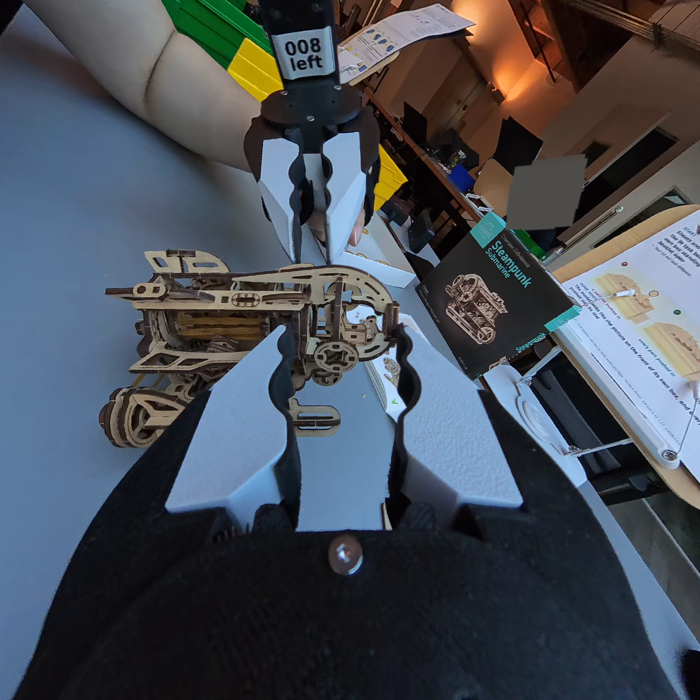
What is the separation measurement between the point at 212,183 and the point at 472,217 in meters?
1.844

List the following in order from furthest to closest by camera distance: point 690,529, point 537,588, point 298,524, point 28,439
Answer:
point 690,529 → point 298,524 → point 28,439 → point 537,588

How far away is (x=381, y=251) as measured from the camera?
0.558m

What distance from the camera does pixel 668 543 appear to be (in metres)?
2.672

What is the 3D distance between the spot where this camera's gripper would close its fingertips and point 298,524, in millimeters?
140

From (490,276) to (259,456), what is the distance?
1.494ft

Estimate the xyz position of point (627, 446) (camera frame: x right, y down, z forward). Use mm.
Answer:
(988, 345, 1047)

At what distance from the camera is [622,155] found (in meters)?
3.477

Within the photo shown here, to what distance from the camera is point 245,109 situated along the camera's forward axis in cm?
31.4

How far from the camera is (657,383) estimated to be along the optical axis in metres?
0.352

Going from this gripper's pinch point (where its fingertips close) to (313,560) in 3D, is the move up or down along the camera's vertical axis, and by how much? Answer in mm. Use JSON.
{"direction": "down", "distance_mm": 49}

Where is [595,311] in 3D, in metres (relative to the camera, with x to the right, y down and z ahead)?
(0.336, -0.053, 0.403)

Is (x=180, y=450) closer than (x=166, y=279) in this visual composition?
Yes

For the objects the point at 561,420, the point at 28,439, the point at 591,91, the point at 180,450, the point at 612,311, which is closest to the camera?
the point at 180,450

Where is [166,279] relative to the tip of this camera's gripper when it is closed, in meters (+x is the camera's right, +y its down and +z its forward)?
(-0.091, -0.023, -0.005)

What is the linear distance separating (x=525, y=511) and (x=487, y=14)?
744.4 cm

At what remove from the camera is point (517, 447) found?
0.073 meters

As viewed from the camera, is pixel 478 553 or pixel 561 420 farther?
pixel 561 420

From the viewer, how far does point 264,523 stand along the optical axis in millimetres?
58

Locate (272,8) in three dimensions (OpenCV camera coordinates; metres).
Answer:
(-0.046, -0.203, 0.175)

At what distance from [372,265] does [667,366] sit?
38.6 centimetres

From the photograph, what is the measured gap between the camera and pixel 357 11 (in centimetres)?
404.5

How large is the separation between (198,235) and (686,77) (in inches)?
217.92

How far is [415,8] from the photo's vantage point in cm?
414.1

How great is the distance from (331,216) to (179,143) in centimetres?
32.2

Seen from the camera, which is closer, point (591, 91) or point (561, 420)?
point (561, 420)

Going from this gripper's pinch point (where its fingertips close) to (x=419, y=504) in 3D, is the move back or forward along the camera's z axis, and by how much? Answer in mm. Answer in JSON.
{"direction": "back", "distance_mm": 92}
